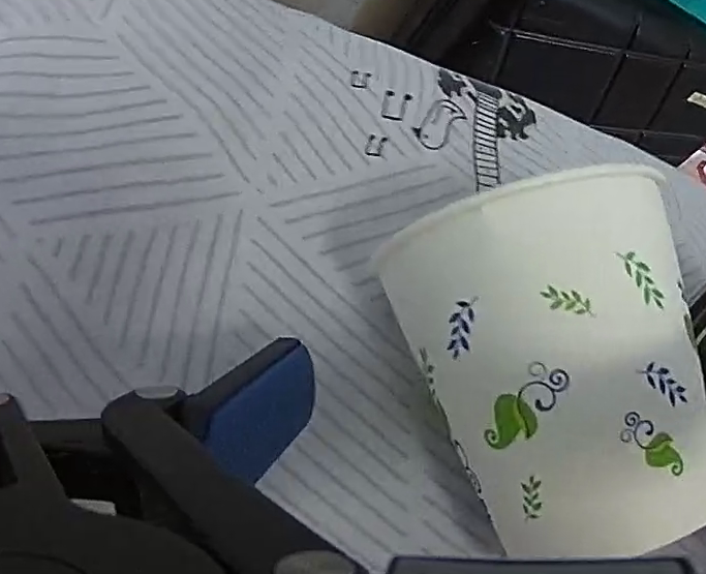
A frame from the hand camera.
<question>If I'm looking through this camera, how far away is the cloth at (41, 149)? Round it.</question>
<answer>0.17 m</answer>
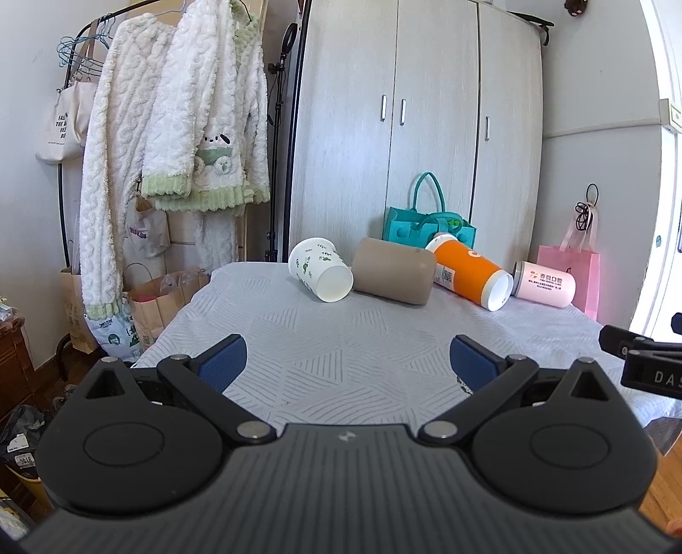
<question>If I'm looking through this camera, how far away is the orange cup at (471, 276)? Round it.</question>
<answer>0.43 m</answer>
